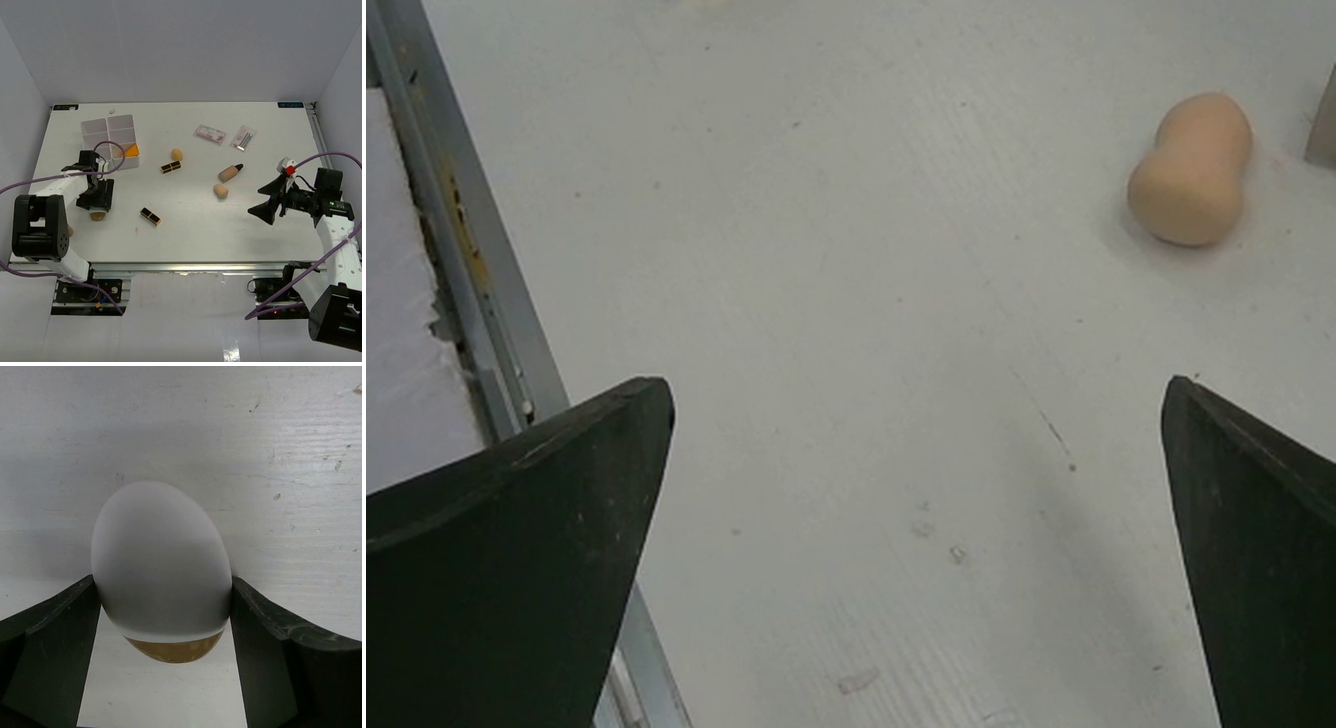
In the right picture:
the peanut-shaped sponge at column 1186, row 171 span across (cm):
3.5
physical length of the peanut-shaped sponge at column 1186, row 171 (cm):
5.3
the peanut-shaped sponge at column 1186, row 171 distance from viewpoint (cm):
28.8
